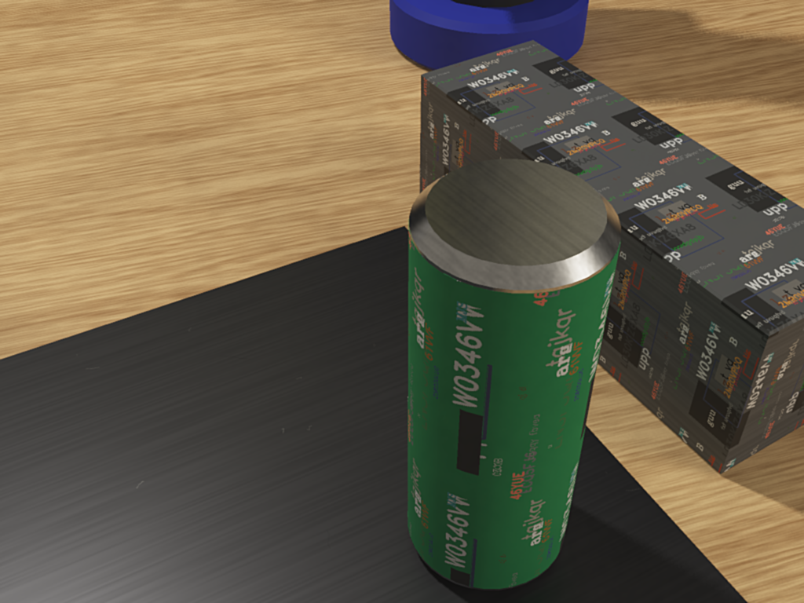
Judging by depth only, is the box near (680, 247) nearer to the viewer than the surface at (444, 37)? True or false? True
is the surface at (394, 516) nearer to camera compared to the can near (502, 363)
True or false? False
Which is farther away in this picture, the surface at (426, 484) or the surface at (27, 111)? The surface at (27, 111)
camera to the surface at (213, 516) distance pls About 0.328 metres
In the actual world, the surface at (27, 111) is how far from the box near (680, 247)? About 0.381 metres
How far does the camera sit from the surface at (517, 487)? About 0.267 metres
